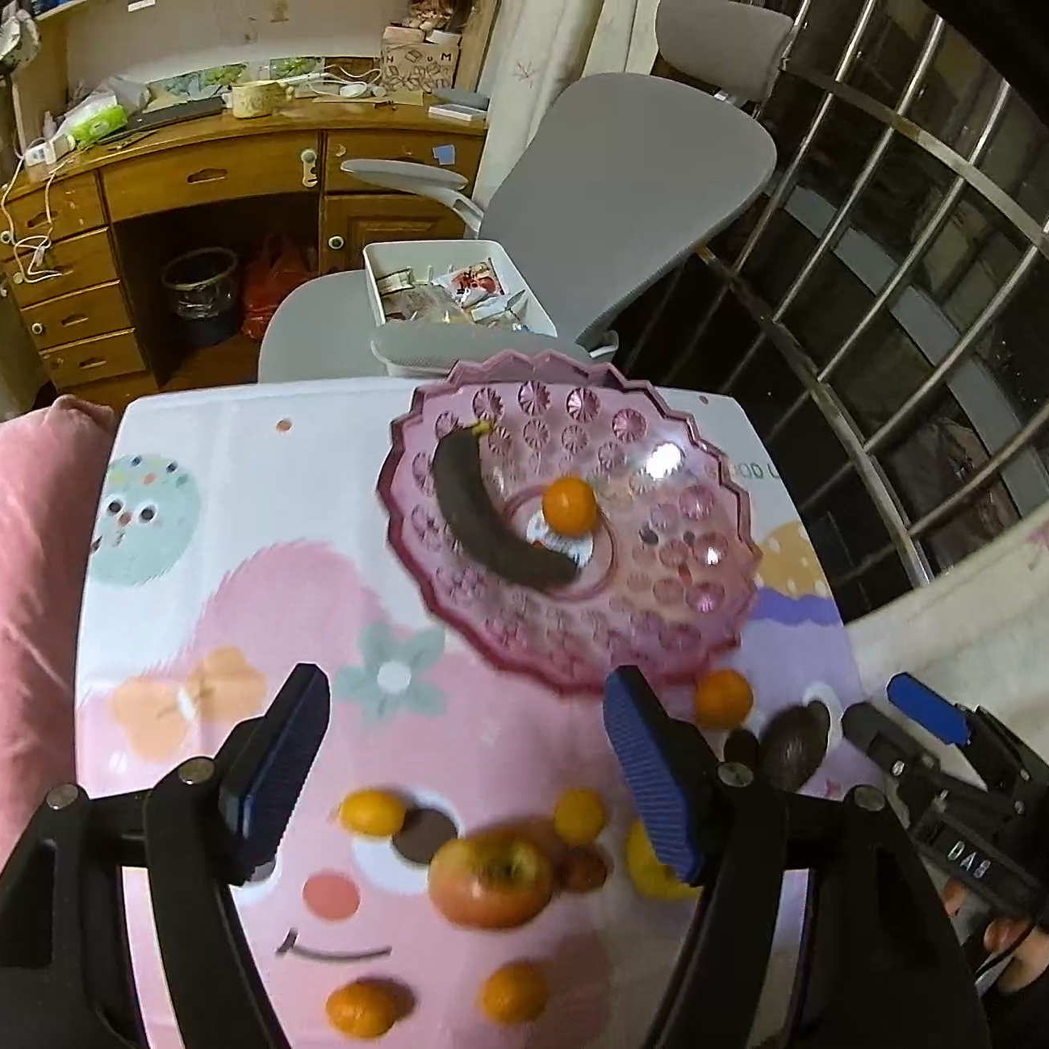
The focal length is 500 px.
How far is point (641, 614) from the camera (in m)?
0.331
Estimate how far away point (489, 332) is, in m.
0.446
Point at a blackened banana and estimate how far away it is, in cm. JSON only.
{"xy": [470, 511], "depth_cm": 31.4}
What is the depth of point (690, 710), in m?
0.323
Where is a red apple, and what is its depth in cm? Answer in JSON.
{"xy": [492, 879], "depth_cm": 20.7}
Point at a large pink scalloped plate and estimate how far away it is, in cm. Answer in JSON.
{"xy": [662, 591], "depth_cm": 34.0}
